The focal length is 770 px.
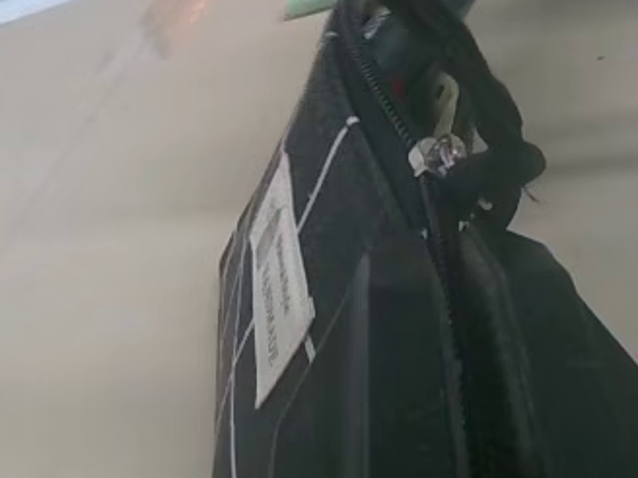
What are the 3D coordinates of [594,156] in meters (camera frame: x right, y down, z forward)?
(0.094, -0.028, 0.255)

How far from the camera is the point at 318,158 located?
0.145 meters

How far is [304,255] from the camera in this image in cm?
13.6

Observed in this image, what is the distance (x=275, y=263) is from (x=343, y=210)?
0.112ft

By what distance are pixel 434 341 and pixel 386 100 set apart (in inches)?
2.40

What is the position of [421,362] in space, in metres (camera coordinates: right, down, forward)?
(0.009, 0.011, 0.068)

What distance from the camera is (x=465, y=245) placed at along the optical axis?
0.084m

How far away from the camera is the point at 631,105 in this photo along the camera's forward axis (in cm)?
26.7

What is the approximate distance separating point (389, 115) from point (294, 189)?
0.042m

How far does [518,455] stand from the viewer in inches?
2.45

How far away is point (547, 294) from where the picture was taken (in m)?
0.074

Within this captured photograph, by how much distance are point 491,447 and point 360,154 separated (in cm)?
6.7

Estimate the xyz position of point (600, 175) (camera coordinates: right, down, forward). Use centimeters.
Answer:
(9.3, -2.1, 24.6)

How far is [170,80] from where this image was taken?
0.469 m

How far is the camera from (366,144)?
0.122 meters

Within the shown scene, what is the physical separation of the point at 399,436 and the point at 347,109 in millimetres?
80

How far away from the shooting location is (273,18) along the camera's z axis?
18.94 inches
